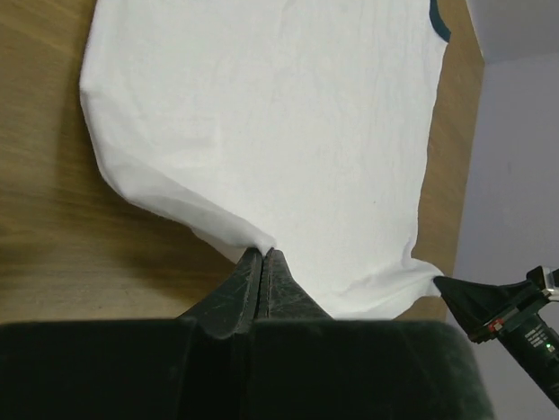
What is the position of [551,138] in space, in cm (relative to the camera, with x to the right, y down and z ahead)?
(58.1, -15.1, 74.6)

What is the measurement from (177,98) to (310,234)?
153 mm

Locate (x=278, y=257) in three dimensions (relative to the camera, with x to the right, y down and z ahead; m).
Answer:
(0.000, 0.017, 0.126)

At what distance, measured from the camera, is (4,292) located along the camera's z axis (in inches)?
5.60

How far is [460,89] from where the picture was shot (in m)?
0.650

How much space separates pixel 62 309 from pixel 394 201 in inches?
14.72

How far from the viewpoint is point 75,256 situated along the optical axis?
0.535 feet

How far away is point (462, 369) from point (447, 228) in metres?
0.718

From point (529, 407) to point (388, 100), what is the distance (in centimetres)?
70.8

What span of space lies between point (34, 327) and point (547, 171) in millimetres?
926

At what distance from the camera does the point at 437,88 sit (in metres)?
0.541

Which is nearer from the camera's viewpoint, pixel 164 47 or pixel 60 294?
pixel 60 294

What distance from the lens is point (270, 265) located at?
117 mm

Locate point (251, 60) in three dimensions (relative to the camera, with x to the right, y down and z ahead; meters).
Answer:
(-0.019, -0.099, 0.235)

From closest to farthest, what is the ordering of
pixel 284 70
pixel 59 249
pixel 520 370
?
1. pixel 59 249
2. pixel 284 70
3. pixel 520 370

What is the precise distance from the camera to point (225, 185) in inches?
8.75

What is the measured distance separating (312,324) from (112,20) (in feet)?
0.602

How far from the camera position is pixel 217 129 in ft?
0.717

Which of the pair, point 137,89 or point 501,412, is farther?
point 501,412

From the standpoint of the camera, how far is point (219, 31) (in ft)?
0.699

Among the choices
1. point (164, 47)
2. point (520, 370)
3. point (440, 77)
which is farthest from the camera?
point (520, 370)

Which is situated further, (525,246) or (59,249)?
(525,246)

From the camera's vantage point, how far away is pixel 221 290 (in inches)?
3.72
